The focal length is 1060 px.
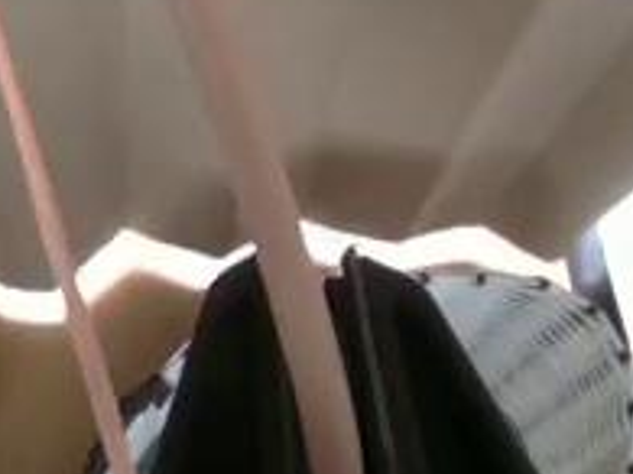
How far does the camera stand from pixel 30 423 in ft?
3.29

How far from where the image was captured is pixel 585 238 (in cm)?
109.0

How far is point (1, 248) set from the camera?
3.353 ft

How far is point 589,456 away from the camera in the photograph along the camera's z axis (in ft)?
2.23
